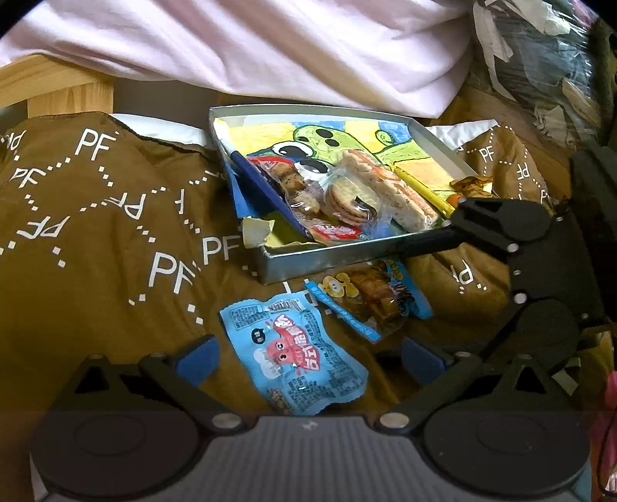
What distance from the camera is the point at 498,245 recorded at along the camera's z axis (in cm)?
16.4

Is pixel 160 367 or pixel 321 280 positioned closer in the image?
pixel 160 367

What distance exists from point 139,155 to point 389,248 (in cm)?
23.9

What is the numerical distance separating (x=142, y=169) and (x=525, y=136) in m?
0.694

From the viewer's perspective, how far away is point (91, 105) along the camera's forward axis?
21.2cm

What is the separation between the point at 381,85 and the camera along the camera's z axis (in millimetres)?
376

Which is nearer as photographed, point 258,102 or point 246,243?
point 246,243

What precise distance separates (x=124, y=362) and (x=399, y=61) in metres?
0.538

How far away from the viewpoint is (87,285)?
4.62 inches

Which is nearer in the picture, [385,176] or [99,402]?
[99,402]

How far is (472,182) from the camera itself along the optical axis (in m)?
0.348

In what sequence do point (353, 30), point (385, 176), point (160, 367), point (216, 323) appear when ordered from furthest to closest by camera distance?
1. point (353, 30)
2. point (385, 176)
3. point (216, 323)
4. point (160, 367)

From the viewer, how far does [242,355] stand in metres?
0.157

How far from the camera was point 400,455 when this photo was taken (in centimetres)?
4.6

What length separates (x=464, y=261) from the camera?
0.892ft

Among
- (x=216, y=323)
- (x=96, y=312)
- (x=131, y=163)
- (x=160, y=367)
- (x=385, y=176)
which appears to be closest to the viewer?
(x=160, y=367)

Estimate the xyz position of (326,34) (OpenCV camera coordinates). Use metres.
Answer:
(0.020, -0.307, 0.283)

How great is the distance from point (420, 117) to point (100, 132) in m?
0.539

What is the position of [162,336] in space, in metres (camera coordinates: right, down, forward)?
(-0.079, 0.037, 0.135)

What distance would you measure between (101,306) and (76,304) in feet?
0.050

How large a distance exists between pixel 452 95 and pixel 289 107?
1.335 feet

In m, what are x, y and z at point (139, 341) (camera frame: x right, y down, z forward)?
(-0.088, 0.038, 0.125)

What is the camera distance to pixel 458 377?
2.96 inches
